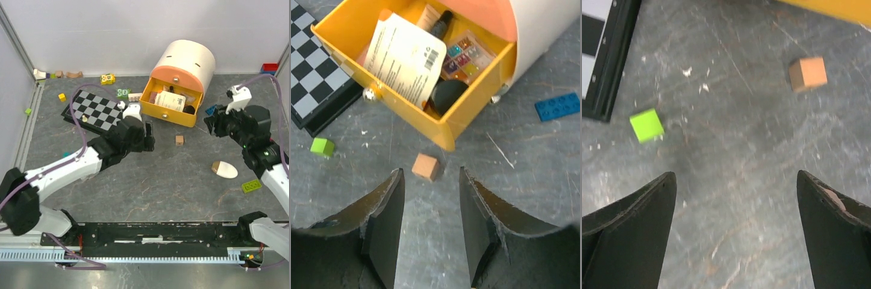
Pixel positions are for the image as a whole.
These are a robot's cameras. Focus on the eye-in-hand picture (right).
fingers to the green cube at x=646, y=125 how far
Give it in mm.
134

